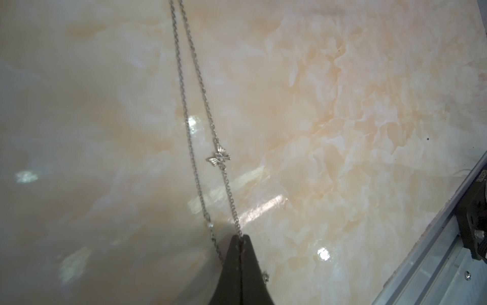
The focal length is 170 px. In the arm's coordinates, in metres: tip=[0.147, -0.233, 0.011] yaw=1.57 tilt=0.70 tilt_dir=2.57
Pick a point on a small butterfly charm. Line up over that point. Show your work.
Small butterfly charm: pixel (219, 158)
Where the gripper would land: (238, 241)
Error right in the image ≈ -0.012 m
Error up in the image ≈ 0.045 m
Image right, in the arm's axes = (cos(yaw), sin(yaw)) = (cos(1.57), sin(1.57)) = (0.001, 1.000)
Image up, in the arm's axes = (-sin(yaw), cos(yaw)) = (-1.000, 0.001)
Move = error right × image right + error up × image up = -0.012 × (0.001, 1.000) + 0.045 × (-1.000, 0.001) = (-0.045, -0.012) m
Goal = tip + move = (0.147, -0.233) + (-0.045, -0.012) = (0.102, -0.245) m
Distance to move = √((-0.045)² + (-0.012)²) = 0.047 m
Already lined up (within 0.02 m)? 0.047 ≥ 0.02, so no
